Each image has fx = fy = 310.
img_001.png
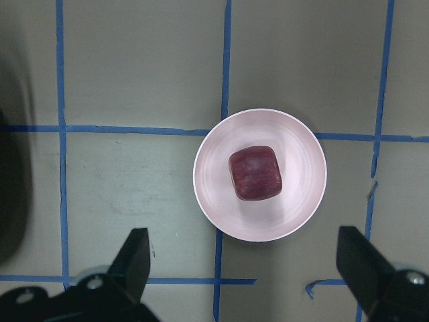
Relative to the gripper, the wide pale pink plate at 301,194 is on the right.
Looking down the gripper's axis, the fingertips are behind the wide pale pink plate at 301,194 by 31 cm.
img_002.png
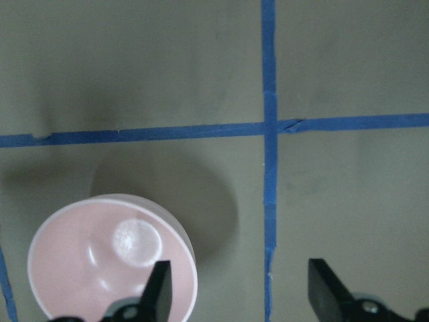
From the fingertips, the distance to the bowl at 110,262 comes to 15 cm.
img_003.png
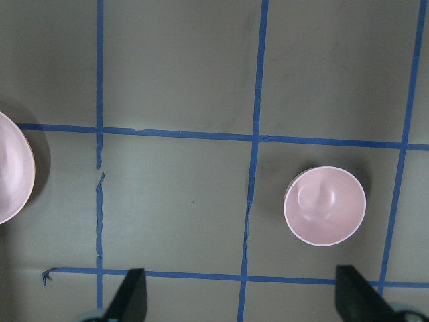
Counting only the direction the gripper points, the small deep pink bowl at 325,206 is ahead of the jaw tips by 33 cm.
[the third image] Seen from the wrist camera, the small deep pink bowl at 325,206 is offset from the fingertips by 16 cm right.
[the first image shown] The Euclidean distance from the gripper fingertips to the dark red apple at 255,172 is 24 cm.
